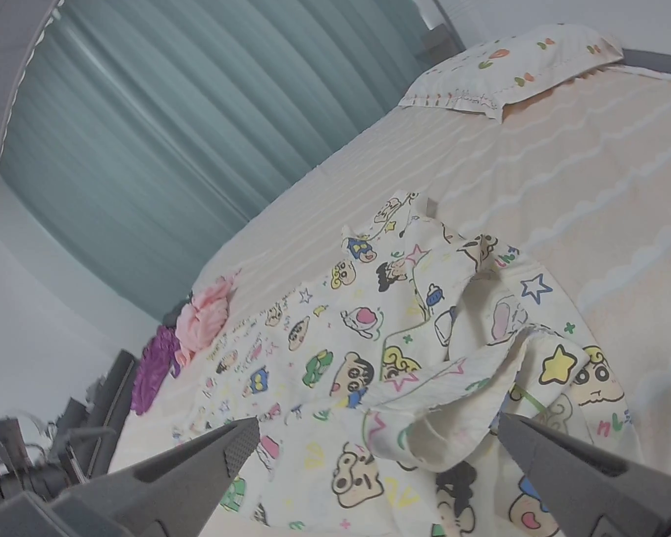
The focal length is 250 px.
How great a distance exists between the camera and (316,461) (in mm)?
175

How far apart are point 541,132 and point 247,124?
1591mm

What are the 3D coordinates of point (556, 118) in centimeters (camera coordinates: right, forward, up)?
(33.5, 27.8, 25.1)

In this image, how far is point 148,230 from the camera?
180.6 cm

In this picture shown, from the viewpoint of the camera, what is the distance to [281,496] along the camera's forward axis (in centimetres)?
17.2

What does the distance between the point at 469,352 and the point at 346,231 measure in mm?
270

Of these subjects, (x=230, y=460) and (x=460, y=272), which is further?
(x=460, y=272)

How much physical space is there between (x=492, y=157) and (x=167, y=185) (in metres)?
1.976

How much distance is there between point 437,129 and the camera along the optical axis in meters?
0.540

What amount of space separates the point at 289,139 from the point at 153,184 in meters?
1.031

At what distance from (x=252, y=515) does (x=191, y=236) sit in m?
2.029

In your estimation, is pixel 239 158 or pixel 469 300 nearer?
pixel 469 300

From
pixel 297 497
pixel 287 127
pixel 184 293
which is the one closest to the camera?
pixel 297 497

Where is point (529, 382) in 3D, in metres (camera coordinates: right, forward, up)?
(0.107, 0.107, -0.062)

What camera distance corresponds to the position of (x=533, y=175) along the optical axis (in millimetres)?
239

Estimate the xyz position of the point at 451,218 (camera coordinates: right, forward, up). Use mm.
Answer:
(140, 290, 64)

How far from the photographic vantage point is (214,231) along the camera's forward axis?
1849 mm

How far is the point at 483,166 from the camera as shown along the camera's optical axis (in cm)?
31.7

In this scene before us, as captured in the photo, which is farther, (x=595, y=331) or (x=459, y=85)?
(x=459, y=85)

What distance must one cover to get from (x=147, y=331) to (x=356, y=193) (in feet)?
8.804

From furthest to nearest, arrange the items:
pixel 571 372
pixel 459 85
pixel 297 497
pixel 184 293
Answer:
pixel 184 293, pixel 459 85, pixel 297 497, pixel 571 372

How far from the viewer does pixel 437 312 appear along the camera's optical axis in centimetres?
18.5

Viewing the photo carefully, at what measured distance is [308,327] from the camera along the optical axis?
33.9 centimetres
